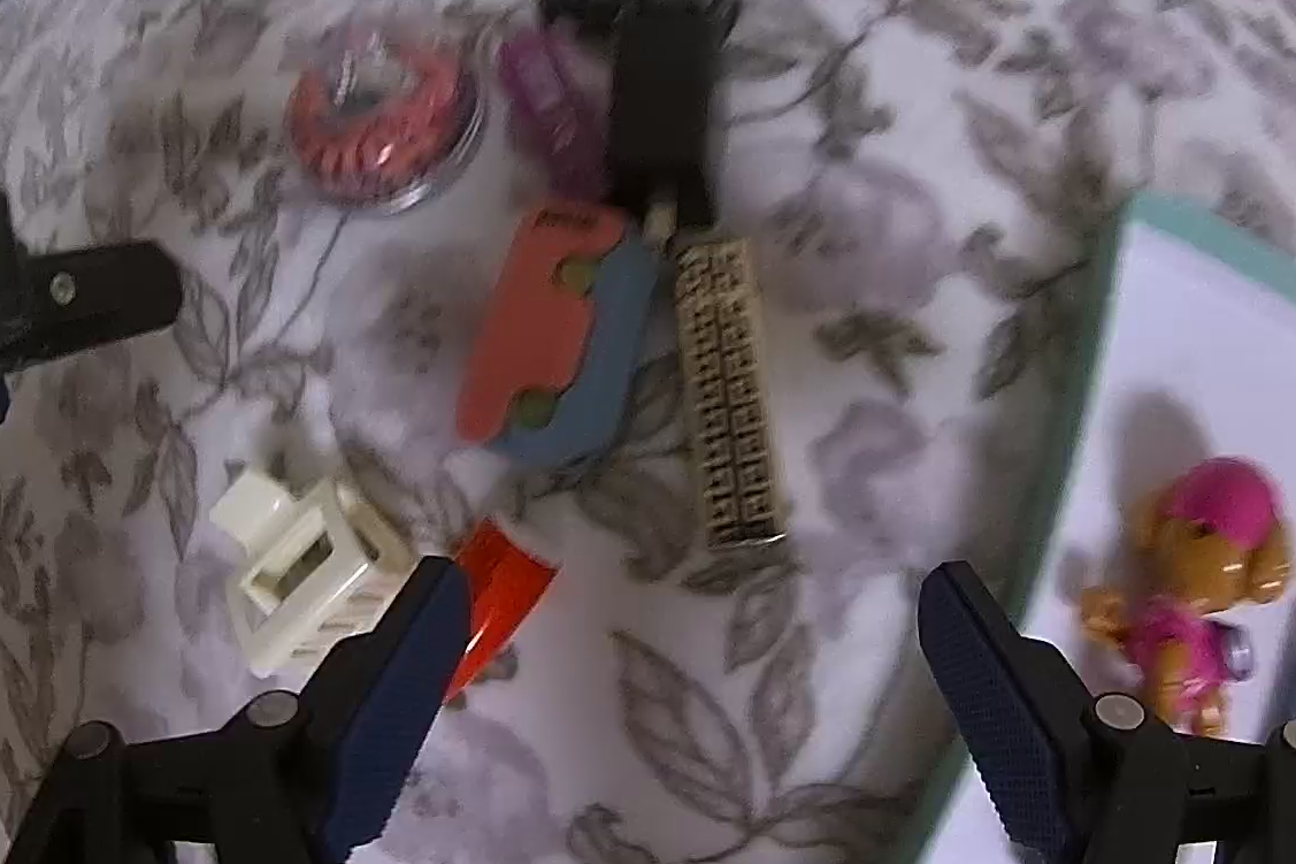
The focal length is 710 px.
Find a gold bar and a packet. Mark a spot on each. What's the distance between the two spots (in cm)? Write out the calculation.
Gold bar: pixel (735, 394), depth: about 17.7 cm
Packet: pixel (499, 601), depth: about 16.2 cm
Difference across the image: about 7.6 cm
Depth difference = 17.7 - 16.2 = 1.5 cm
Total distance = sqrt(difference across the image^2 + depth difference^2) = sqrt(7.6^2 + 1.5^2) = 7.7 cm
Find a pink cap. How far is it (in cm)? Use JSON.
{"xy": [1228, 502], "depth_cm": 13.3}
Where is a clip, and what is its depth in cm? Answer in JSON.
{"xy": [304, 566], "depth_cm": 16.6}
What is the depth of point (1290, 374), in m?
0.173
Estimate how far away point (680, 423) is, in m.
0.191
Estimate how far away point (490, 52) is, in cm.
23.6
